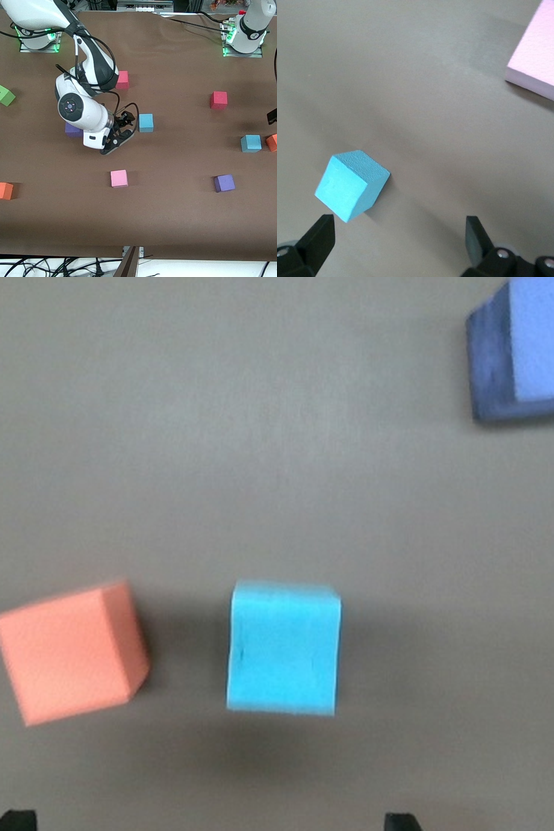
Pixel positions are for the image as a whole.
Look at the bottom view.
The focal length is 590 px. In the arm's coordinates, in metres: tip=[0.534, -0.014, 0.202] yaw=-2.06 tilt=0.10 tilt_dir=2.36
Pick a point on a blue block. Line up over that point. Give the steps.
Blue block: pixel (283, 647)
Where the gripper would land: (238, 672)
Error right in the image ≈ 0.023 m
Error up in the image ≈ 0.014 m
Image right, in the arm's axes = (cos(yaw), sin(yaw)) = (cos(-2.06), sin(-2.06)) = (-0.470, -0.883)
Image up, in the arm's axes = (-sin(yaw), cos(yaw)) = (0.883, -0.470)
Move = error right × image right + error up × image up = 0.023 × (-0.470, -0.883) + 0.014 × (0.883, -0.470) = (0.002, -0.027) m
New position = tip + move = (0.534, -0.014) + (0.002, -0.027) = (0.536, -0.041) m
Distance to move = √(0.002² + (-0.027)²) = 0.027 m
Lined up to begin with (within 0.02 m)? 0.027 ≥ 0.02, so no
